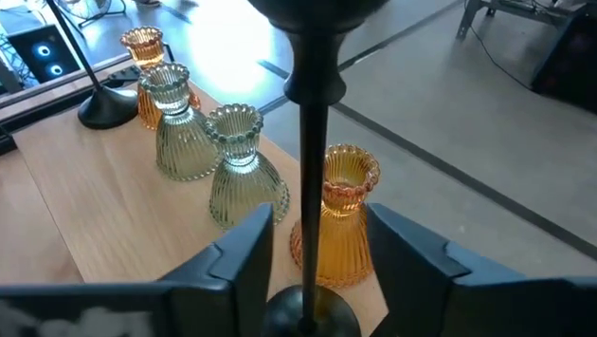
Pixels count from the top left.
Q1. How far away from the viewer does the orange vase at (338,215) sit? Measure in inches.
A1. 7.6in from the camera.

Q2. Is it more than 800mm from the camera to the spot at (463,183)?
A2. Yes.

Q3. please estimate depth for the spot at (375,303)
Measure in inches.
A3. The spot at (375,303) sits about 8.1in away.

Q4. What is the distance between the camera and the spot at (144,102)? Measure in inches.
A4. About 13.5in.

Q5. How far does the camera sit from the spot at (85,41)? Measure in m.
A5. It's about 2.600m away.

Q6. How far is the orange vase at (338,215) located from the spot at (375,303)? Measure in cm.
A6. 6.7cm or so.

